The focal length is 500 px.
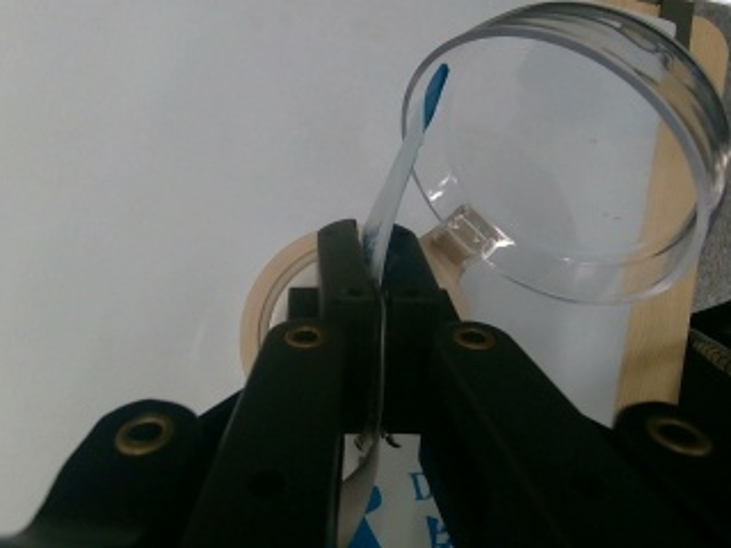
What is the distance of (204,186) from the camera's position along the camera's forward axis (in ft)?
0.886

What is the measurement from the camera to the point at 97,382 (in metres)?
0.246

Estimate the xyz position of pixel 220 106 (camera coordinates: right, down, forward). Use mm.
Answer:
(-84, -96, 279)

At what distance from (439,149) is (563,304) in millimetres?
166

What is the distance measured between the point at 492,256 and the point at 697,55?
281mm

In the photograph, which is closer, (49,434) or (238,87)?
(49,434)

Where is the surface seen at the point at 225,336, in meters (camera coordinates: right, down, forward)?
(-0.074, 0.033, 0.257)

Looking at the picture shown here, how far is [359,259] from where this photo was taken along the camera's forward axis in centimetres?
10.2

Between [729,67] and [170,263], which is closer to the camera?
[170,263]

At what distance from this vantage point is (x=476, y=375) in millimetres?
71

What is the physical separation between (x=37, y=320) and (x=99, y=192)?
0.076 metres

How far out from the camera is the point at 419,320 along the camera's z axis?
0.287ft

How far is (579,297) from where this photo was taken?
142 mm

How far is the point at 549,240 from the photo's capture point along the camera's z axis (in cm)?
15.2

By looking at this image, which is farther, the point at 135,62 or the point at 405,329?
the point at 135,62

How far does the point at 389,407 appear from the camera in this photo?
0.291ft

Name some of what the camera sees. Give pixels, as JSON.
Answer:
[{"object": "clear cup", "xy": [576, 160]}]

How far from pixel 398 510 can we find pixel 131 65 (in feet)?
0.937
